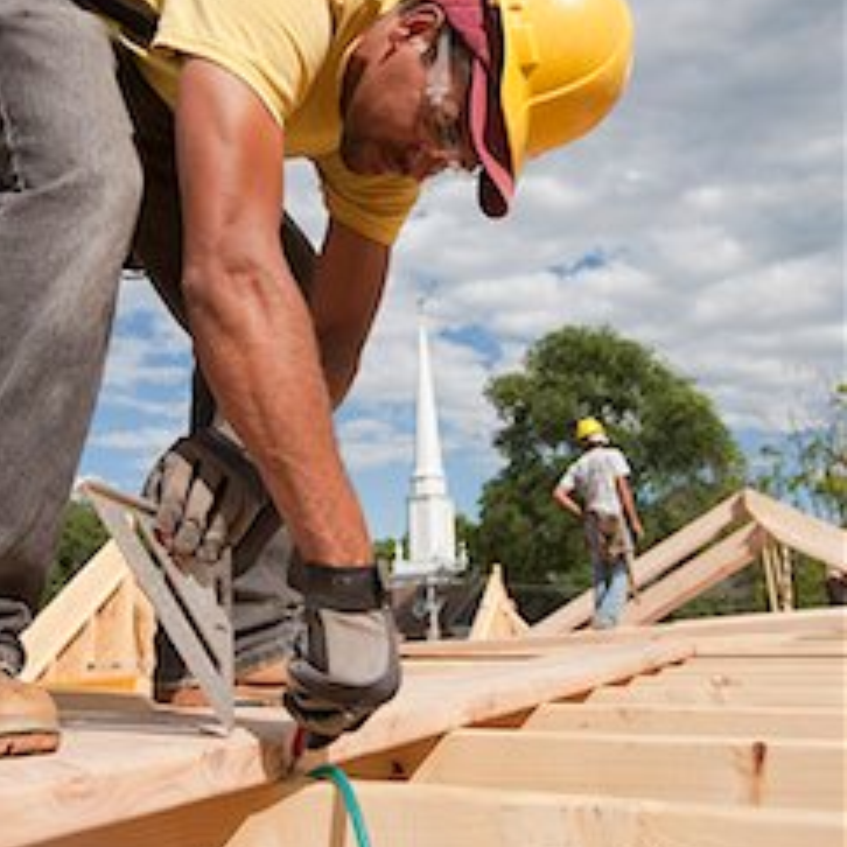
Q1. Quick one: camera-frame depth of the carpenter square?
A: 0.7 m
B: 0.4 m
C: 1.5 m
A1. C

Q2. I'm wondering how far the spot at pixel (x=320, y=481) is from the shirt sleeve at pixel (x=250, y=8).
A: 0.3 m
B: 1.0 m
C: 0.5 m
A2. C

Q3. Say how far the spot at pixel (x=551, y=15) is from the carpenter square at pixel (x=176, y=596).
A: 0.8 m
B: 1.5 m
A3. A

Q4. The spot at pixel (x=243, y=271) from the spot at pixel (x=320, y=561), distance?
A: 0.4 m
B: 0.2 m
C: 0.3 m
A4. C

